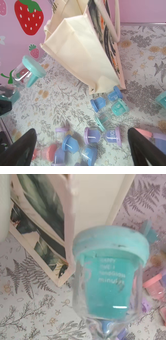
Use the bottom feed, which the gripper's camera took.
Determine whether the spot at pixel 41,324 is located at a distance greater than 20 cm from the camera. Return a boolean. true
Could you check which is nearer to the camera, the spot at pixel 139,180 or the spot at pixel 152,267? the spot at pixel 152,267
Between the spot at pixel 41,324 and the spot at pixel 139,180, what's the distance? around 40.1 cm
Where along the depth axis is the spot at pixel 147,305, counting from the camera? around 31.9 cm
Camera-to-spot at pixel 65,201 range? around 12.8 cm
